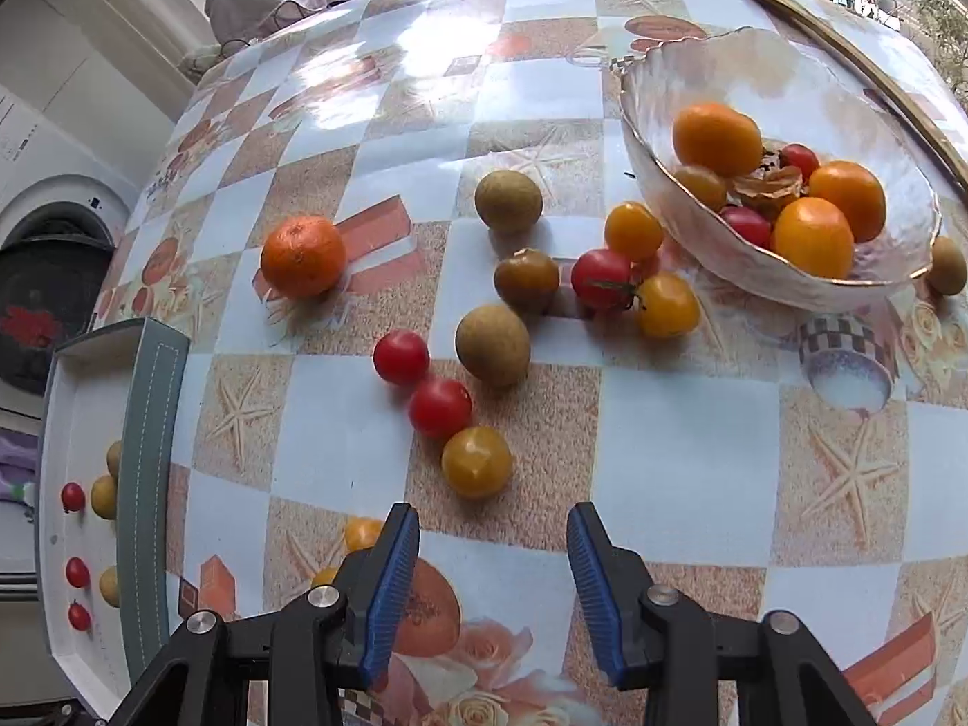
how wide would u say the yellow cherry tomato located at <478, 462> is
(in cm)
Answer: 2.2
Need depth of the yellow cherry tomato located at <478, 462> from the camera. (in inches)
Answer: 5.0
